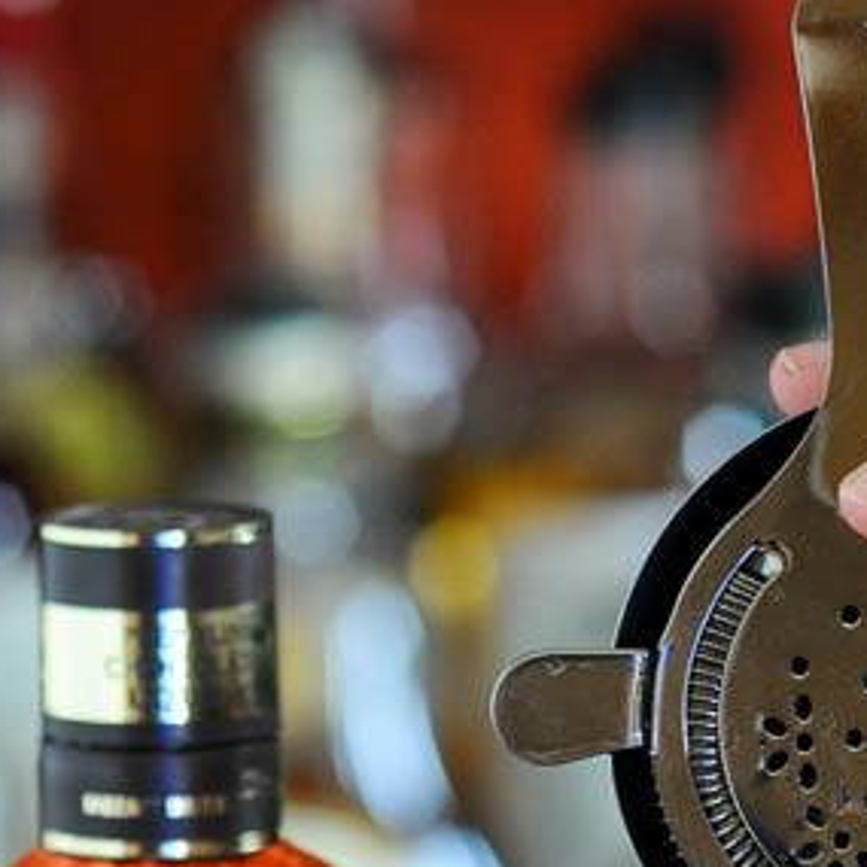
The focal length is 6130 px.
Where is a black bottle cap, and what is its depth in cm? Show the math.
Pixel: (159, 682)
Edges: (156, 506), (159, 859)
Size in the image = √((159 − 156)² + (859 − 506)²) = 353 px
Real size ≈ 5.3 cm
Distance = focal length × real size ÷ size in the image = 6130 × 5.3 ÷ 353 = 92.0 cm
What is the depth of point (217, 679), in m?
0.924
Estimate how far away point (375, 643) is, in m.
1.378
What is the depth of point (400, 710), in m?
1.378
